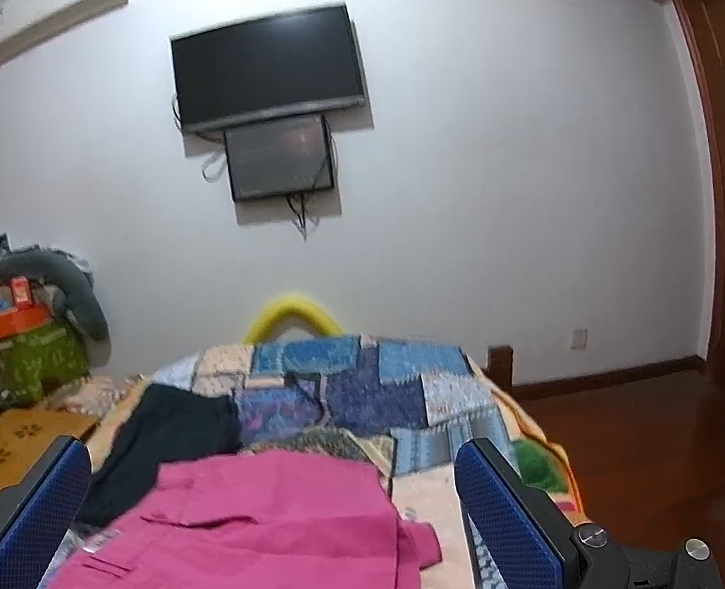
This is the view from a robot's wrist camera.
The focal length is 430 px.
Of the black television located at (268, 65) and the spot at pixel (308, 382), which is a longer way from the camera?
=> black television located at (268, 65)
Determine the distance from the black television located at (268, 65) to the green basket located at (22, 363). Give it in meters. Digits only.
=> 1.50
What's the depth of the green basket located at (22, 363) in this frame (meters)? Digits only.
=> 1.28
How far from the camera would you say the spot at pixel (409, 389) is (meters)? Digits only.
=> 0.81
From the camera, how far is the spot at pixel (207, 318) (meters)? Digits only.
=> 1.73
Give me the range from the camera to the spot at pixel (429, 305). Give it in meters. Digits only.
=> 1.75
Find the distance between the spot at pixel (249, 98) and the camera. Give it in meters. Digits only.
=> 1.50
